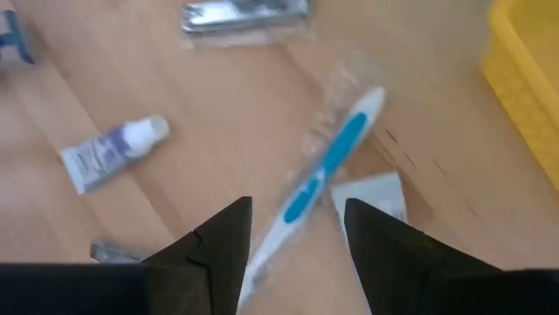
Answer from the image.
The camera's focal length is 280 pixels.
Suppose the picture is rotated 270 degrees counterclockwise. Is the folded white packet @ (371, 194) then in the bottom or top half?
Bottom.
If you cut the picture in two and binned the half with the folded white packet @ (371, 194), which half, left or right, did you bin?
Right.
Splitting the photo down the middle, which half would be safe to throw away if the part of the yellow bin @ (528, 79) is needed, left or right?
Left.
